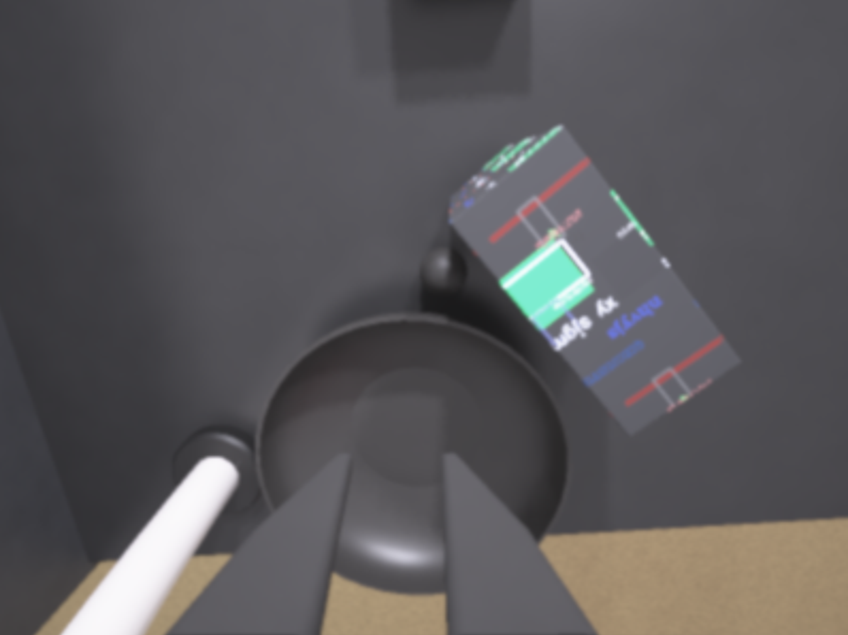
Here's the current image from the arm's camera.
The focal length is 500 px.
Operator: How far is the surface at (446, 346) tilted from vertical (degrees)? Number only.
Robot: 61
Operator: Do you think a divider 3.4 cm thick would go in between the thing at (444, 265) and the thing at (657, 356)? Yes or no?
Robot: no
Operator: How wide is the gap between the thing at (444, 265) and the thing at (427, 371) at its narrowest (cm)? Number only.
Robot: 2.0
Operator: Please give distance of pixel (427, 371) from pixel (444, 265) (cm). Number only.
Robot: 11.0
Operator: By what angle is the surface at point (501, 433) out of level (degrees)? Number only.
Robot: 24
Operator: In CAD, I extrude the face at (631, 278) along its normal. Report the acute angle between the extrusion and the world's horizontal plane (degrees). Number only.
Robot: 90
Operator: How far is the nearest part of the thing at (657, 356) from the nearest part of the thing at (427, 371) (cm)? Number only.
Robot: 3.2
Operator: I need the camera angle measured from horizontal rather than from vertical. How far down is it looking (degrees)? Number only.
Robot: 73
